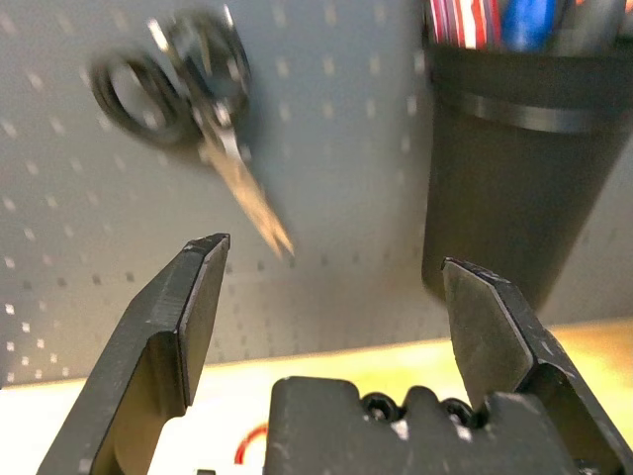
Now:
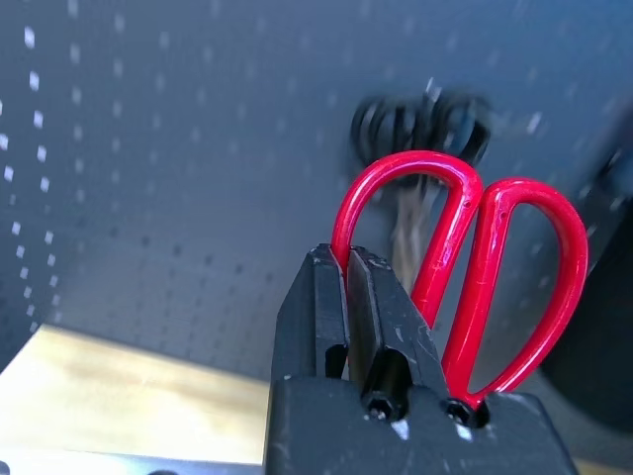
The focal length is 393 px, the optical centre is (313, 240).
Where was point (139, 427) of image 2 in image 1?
hidden
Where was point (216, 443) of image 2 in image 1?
[195, 441]
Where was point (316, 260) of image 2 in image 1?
on the gripper
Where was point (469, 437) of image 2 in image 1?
on the gripper
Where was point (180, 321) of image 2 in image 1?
hidden
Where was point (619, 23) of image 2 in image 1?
out of view
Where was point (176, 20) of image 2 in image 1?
out of view
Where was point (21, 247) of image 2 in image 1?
out of view
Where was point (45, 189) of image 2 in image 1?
out of view
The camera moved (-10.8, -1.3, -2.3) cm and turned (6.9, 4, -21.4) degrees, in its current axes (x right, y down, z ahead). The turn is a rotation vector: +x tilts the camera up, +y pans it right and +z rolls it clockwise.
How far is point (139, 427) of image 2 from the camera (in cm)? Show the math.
In image 1: hidden, so can't triangulate
Depth ~ 33.3 cm
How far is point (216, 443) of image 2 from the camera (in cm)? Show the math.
In image 1: (195, 441)
Lens distortion: small
With the camera's turn undone = (195, 441) rotated by (-6.9, -4, 21.4) degrees = (74, 441)
Disparity in x = 74 - 216 = -142 px
Pixels from centre = 74 - 313 = -239 px
Depth = (focal length * move right - pixels from centre * move ahead) / disparity = (393 * (-10.8) - (-239) * (-2.3)) / (-142) = (-4244.4 - 549.7) / (-142) = -4794.1 / (-142) = 33.8 cm
